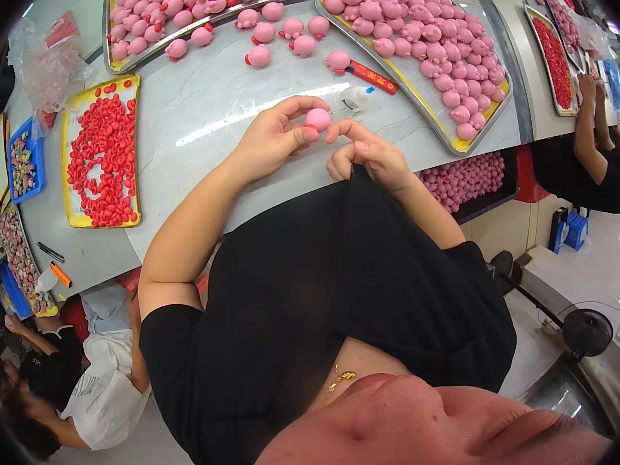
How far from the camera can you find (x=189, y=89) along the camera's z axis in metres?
0.26

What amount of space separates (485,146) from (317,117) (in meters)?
0.35

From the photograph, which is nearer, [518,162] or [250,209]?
[250,209]

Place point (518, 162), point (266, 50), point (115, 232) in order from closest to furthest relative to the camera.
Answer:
point (266, 50) → point (115, 232) → point (518, 162)

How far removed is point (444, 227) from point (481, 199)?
0.79 meters

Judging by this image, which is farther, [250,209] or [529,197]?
[529,197]

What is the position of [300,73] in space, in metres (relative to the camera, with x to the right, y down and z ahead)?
(-0.014, -0.220, 0.275)

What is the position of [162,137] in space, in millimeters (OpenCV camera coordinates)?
(-217, -138, 278)

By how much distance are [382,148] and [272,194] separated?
0.514 feet

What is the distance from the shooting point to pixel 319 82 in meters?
0.28

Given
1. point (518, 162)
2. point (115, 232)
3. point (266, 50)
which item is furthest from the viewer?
point (518, 162)

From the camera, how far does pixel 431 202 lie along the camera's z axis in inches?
11.82

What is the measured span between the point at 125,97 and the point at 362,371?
1.532 ft

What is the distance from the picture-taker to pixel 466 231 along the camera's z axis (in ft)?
4.42

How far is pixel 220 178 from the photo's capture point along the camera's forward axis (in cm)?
25.0

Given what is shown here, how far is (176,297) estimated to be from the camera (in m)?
0.26

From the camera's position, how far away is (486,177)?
0.82 metres

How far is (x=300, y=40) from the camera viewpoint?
0.24 metres

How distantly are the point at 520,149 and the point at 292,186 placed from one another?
1.10 meters

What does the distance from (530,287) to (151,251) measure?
2436 millimetres

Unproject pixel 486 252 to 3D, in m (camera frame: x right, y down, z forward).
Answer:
(1.615, 0.182, 1.734)

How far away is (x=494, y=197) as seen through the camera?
831 millimetres
